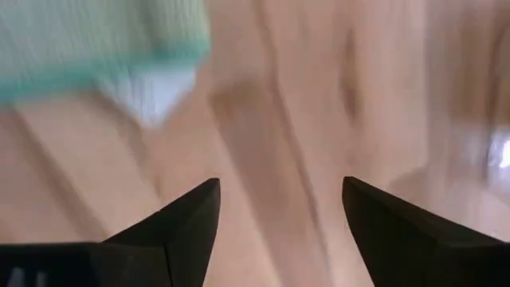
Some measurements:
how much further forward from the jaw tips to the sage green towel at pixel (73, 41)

Approximately 3.0 cm

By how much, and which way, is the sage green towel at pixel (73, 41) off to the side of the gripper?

Left: 9.5 cm

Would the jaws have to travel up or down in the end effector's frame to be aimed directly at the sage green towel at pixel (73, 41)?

Up

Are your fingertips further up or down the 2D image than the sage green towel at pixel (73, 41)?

Down

